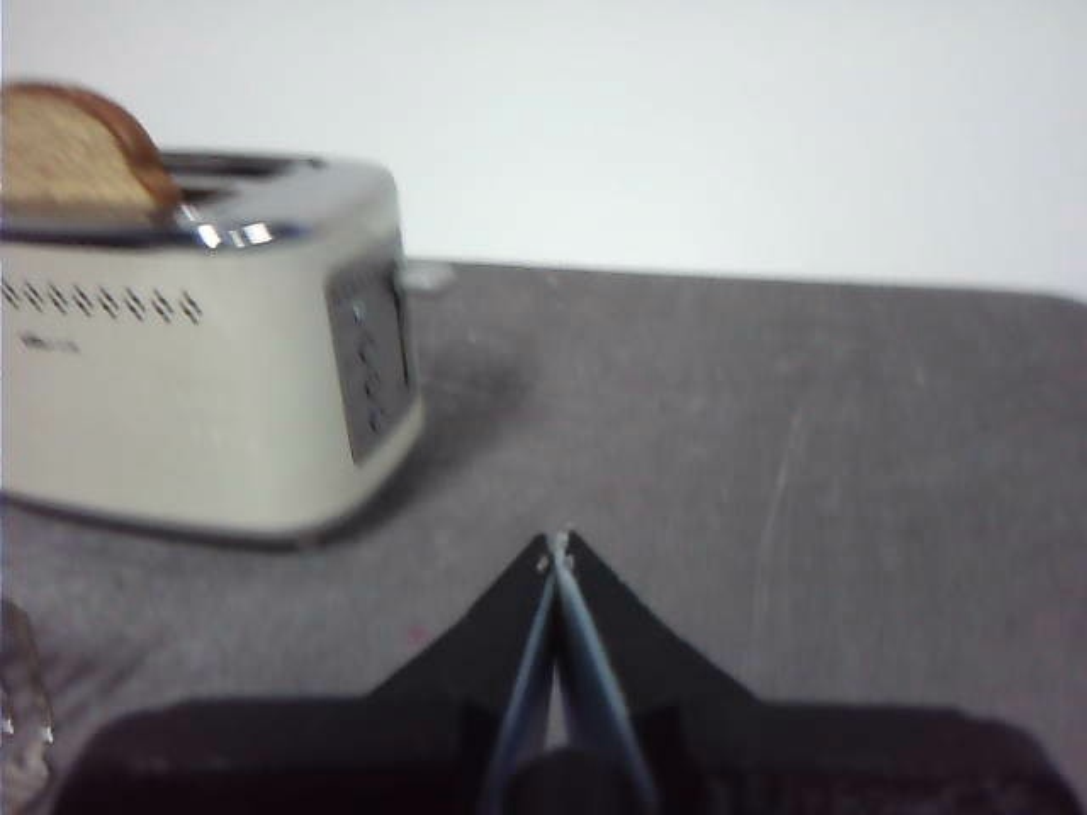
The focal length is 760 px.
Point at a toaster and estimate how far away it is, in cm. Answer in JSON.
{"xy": [187, 350], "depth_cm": 34.0}
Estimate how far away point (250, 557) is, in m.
0.404
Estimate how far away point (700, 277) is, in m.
0.774
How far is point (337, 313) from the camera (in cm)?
36.4
